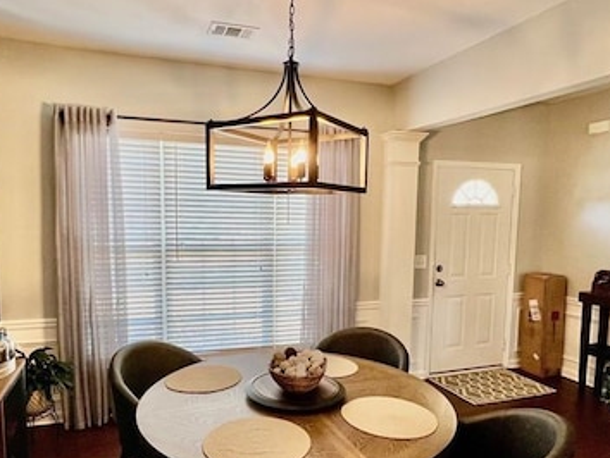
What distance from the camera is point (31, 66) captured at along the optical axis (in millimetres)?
3072

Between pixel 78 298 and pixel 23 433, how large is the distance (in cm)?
109

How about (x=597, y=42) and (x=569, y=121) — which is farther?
(x=569, y=121)

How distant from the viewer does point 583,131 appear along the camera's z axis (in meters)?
4.56

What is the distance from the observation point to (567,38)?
260 cm

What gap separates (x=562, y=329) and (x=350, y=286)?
89.0 inches

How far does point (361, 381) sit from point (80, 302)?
2112 millimetres

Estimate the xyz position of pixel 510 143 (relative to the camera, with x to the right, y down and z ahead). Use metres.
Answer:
(2.02, -0.82, 4.72)

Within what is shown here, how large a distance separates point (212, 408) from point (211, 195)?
2119 mm

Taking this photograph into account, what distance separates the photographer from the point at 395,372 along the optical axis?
2278mm

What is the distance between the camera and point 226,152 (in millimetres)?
3650

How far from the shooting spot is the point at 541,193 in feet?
16.1

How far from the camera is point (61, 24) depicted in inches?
110

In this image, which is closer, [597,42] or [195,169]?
[597,42]

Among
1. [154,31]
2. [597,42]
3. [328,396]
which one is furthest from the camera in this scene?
[154,31]

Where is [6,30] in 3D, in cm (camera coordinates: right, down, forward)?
(-193, -126, 288)

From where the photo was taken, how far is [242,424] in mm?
1626

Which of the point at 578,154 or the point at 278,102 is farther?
the point at 578,154

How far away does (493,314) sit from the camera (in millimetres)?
4725

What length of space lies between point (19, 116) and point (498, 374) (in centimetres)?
469

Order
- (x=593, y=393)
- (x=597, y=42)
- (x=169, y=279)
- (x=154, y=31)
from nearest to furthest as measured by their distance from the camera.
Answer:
1. (x=597, y=42)
2. (x=154, y=31)
3. (x=169, y=279)
4. (x=593, y=393)

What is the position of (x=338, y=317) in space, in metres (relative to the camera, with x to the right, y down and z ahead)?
(0.27, 0.79, 3.92)

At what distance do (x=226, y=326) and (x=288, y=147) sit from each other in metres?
2.30
